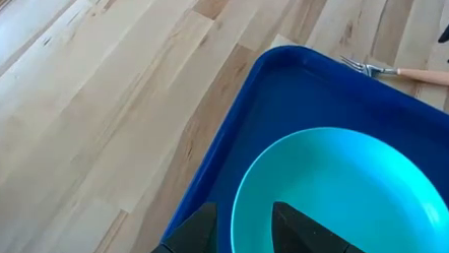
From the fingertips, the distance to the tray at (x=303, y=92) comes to 15 inches.
